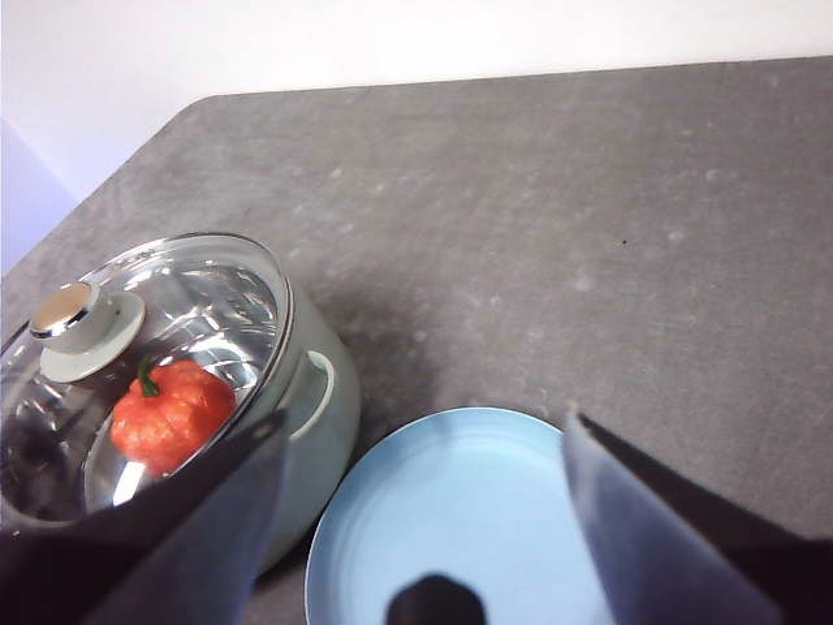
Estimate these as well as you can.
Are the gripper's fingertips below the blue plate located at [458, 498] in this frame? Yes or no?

no

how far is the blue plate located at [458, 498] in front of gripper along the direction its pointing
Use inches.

approximately 8.3 inches

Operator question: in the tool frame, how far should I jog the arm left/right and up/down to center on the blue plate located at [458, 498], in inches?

right by 0.9 inches, down by 7.5 inches

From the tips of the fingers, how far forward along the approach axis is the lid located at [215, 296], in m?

approximately 0.329 metres

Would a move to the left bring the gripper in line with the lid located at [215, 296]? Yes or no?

yes

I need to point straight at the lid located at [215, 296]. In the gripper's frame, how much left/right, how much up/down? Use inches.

left by 6.6 inches, down by 3.4 inches

